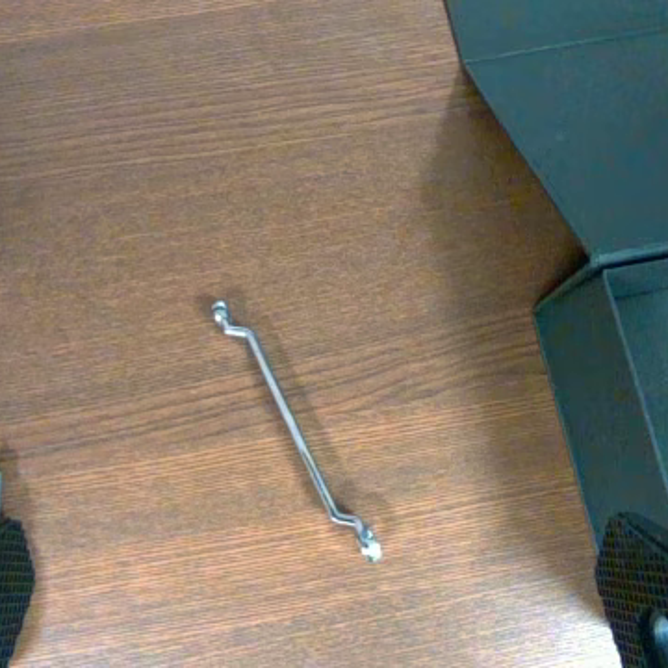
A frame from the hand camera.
[request] how much distance between gripper fingers and the silver wrench near [347, 520]
(in cm)
[reply] around 22.9 cm
